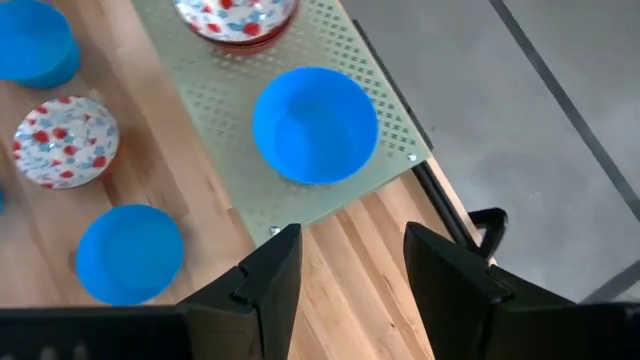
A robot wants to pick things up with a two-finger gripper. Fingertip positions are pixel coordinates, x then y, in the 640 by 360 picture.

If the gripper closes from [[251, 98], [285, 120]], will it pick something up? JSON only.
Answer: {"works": true}

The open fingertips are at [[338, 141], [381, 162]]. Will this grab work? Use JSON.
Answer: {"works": true}

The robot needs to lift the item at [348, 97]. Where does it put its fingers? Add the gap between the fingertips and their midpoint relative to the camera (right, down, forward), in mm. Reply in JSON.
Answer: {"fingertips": [[342, 141], [379, 152]], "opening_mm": 40, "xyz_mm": [38, -35, 337]}

